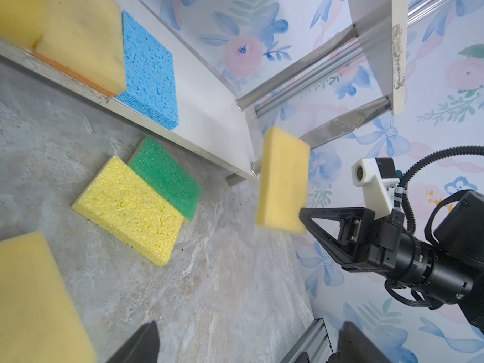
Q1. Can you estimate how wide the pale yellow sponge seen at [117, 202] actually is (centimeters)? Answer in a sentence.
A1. The physical width of the pale yellow sponge seen at [117, 202] comes out to 7.6 cm.

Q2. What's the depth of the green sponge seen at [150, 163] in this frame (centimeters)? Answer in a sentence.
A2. Along the camera's viewing axis, the green sponge seen at [150, 163] is 33.5 cm out.

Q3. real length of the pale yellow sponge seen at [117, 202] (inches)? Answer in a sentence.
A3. Measured along its longest side, the pale yellow sponge seen at [117, 202] is about 4.8 in.

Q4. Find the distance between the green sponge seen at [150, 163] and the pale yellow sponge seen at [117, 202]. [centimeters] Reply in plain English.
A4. Straight-line distance, the green sponge seen at [150, 163] to the pale yellow sponge seen at [117, 202]: 7.8 cm.

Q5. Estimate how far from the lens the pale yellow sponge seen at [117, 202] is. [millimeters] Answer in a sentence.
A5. The z-distance from the camera to the pale yellow sponge seen at [117, 202] is 277 mm.

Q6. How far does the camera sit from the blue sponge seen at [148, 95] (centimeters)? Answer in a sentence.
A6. In camera coordinates, the blue sponge seen at [148, 95] has a depth of 28.1 cm.

